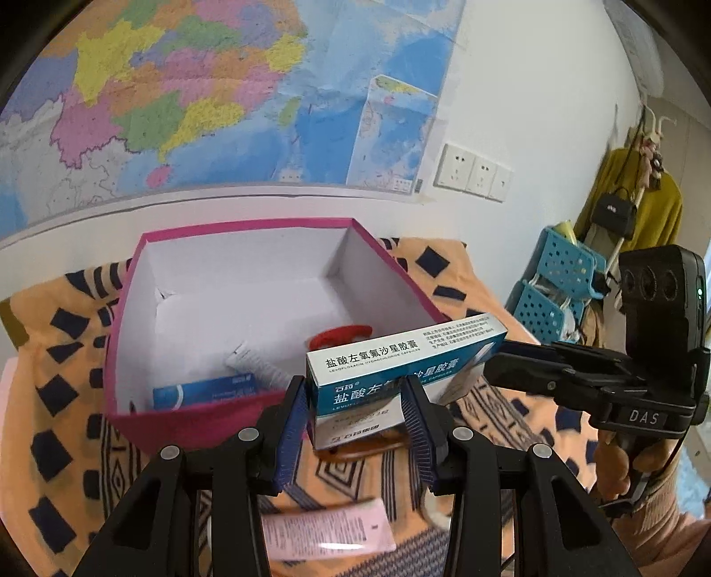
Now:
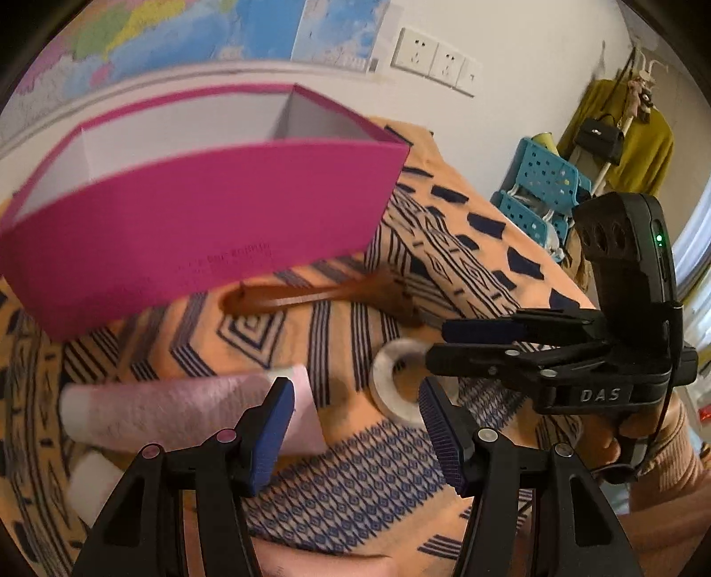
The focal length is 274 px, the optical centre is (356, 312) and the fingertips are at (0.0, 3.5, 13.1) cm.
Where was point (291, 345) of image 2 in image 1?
[370, 482]
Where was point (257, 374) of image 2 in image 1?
[350, 506]
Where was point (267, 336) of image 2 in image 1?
[353, 476]
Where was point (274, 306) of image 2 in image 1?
[357, 456]
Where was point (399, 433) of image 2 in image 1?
[438, 534]
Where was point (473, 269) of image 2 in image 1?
[496, 402]
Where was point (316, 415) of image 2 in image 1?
[388, 527]
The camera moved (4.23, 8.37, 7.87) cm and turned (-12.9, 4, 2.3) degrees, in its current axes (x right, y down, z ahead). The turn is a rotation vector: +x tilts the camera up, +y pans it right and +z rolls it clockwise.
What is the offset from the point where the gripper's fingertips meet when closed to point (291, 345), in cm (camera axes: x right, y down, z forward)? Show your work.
Same point in image 1: (370, 482)
Lens distortion: too large to triangulate
Depth by eye ≈ 17.0 cm
Right of the camera ≈ -4.2 cm
Down from the camera ≈ 2.1 cm
From the fingertips = (right, down, depth) − fingertips = (-4.2, 2.1, 17.0) − (0.0, 3.5, 13.1) = (-4.2, -1.4, 3.9) cm
Between the fingers? no
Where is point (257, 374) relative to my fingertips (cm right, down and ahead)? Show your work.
Same point in image 1: (350, 506)
Lens distortion: too large to triangulate
Depth by eye ≈ 13.8 cm
Right of the camera ≈ -5.3 cm
Down from the camera ≈ 3.3 cm
From the fingertips = (right, down, depth) − fingertips = (-5.3, 3.3, 13.8) − (0.0, 3.5, 13.1) = (-5.3, -0.2, 0.7) cm
Between the fingers? no
